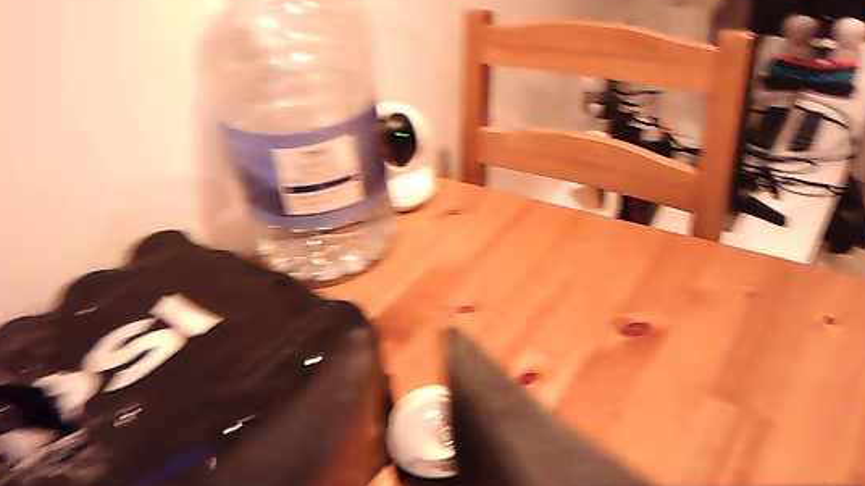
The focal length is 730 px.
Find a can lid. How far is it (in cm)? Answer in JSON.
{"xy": [420, 436], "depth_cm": 41.2}
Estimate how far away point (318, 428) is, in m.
0.094
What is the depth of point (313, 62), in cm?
63.1
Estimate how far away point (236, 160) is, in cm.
68.8
